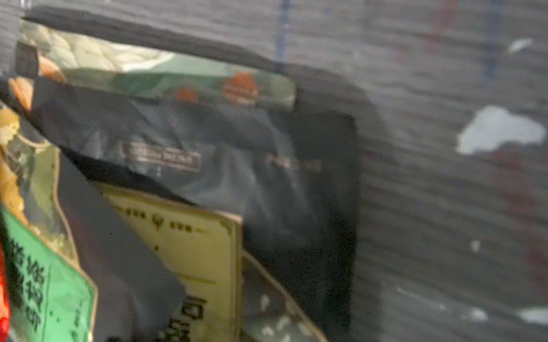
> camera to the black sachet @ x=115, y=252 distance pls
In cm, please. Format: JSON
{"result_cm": 9.2}
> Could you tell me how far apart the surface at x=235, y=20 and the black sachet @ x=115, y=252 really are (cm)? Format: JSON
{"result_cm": 5.0}
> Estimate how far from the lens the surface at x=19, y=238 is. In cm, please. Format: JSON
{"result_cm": 10.4}
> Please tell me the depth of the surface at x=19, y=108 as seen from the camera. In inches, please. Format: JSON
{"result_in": 4.2}
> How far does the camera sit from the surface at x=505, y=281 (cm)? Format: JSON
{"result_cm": 9.0}
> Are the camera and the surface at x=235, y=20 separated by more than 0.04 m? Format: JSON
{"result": true}
